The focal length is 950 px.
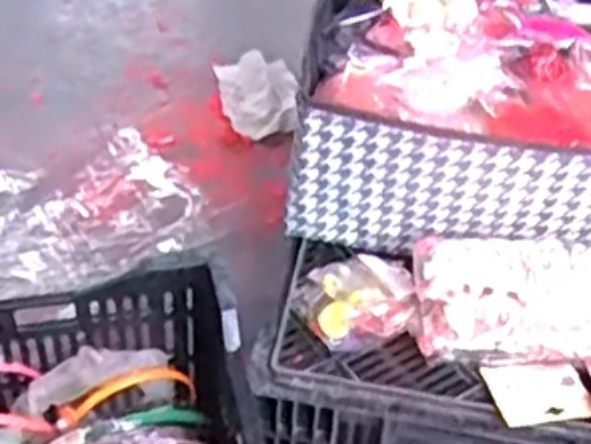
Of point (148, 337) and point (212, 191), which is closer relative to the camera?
point (148, 337)

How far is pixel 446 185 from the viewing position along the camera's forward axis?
0.820m

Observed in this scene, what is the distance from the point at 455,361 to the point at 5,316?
383mm

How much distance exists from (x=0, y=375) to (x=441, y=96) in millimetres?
460

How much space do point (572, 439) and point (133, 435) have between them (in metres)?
0.360

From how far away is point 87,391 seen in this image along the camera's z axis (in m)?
0.831

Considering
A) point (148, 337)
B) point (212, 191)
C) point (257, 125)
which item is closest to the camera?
point (148, 337)

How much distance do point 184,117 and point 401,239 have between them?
0.611 metres

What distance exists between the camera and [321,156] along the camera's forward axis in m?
0.832

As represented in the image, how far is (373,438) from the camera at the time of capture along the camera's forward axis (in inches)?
33.10

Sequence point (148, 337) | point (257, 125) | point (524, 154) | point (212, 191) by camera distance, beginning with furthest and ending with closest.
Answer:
point (257, 125) → point (212, 191) → point (148, 337) → point (524, 154)

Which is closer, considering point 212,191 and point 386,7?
point 386,7

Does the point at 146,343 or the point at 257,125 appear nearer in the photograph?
the point at 146,343

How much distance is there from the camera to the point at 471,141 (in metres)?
0.774

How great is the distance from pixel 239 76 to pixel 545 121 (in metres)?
0.744

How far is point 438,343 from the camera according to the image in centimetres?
80.2

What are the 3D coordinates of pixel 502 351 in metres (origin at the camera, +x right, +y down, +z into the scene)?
(0.172, 0.107, 0.791)

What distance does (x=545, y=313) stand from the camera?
777 mm

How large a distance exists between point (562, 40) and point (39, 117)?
0.804 m

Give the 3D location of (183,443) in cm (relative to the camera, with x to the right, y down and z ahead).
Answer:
(-9.3, 18.3, 80.2)

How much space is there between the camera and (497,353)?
796mm

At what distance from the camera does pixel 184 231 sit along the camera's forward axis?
1.127 meters

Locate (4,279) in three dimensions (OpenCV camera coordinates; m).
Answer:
(-0.318, 0.062, 1.053)
